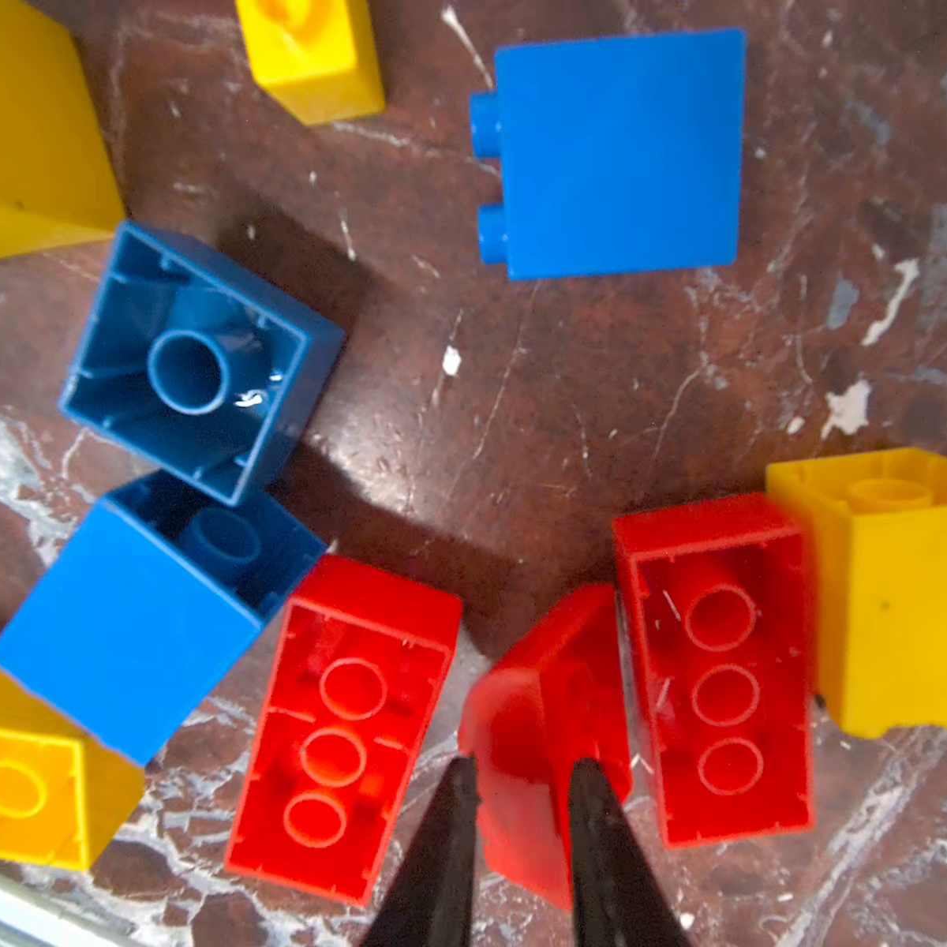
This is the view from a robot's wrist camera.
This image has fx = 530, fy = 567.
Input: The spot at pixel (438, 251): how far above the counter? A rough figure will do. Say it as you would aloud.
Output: Zero centimetres.
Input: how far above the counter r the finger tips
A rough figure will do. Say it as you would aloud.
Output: Three centimetres.
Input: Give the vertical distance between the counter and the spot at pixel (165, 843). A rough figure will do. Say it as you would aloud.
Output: Zero centimetres.
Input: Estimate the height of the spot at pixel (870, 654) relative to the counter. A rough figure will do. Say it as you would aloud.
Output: Three centimetres.
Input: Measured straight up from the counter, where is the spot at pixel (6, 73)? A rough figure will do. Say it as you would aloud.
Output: Two centimetres.
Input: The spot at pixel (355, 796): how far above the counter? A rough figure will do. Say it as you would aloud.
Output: Two centimetres.
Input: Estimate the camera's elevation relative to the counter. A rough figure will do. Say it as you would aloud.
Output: Eleven centimetres.
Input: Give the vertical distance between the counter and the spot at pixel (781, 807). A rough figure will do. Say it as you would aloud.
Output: Two centimetres.
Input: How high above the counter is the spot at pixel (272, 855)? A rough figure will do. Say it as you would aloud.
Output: Two centimetres.
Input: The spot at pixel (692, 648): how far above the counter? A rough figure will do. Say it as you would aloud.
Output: Two centimetres.
